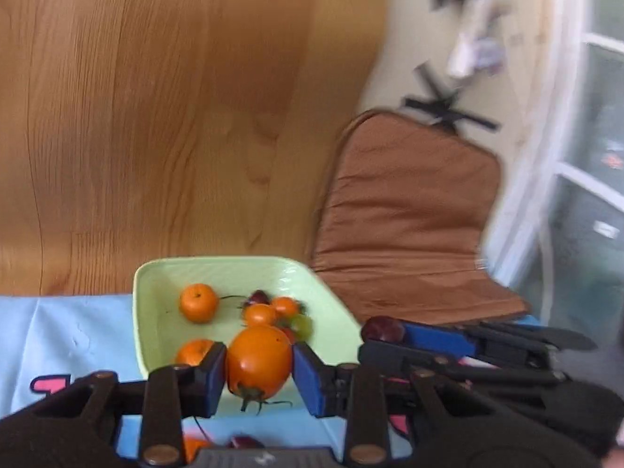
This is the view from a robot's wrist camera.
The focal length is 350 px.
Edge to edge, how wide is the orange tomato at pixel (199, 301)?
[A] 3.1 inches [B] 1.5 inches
[B]
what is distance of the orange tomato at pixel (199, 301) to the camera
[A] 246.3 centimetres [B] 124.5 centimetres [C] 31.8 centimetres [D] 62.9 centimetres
[C]
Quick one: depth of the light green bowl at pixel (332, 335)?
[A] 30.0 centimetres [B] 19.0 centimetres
[A]
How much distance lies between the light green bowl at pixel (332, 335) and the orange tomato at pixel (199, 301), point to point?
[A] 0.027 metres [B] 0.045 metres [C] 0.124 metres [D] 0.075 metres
[C]
